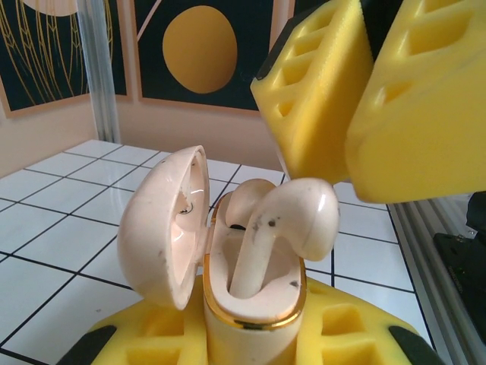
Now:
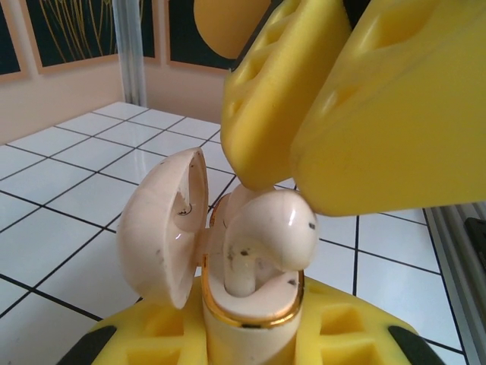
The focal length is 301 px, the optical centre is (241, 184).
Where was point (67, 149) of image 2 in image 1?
[37, 192]
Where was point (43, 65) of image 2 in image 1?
[11, 109]
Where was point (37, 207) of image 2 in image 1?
[5, 256]
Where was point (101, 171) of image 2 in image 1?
[74, 213]
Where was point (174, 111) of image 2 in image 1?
[148, 146]
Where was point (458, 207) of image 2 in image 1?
[426, 222]
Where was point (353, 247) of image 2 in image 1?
[329, 272]
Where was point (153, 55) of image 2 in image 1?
[124, 93]
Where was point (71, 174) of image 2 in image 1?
[42, 217]
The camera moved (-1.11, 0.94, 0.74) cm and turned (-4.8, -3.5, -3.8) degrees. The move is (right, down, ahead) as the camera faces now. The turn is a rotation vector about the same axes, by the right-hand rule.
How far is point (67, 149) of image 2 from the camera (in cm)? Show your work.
Match in image 1: (37, 192)
Lens distortion: small
Corrected for the turn = (37, 192) rotated by (4.8, 3.5, 3.8) degrees = (63, 154)
Shift in y = 154 - 149 = 5 px, too small to triangulate
Depth by eye ≈ 52.7 cm
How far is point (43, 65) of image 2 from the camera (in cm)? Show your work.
Match in image 1: (11, 109)
Lens distortion: small
Corrected for the turn = (11, 109) rotated by (4.8, 3.5, 3.8) degrees = (39, 71)
Shift in y = 71 - 65 = 6 px, too small to triangulate
Depth by eye ≈ 55.6 cm
